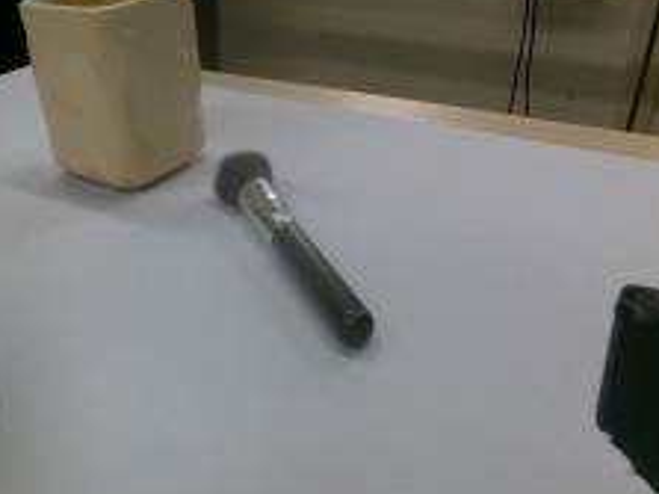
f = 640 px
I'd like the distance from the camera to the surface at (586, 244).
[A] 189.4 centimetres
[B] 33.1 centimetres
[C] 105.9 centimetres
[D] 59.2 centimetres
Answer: B
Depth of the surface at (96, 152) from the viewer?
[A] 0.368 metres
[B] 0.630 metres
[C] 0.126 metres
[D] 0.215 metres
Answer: A
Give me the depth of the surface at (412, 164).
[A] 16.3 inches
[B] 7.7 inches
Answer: A
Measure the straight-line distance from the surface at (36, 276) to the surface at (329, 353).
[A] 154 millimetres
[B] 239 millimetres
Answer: A
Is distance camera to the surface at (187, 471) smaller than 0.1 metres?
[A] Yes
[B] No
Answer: B
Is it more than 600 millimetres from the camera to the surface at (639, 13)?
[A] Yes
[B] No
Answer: A
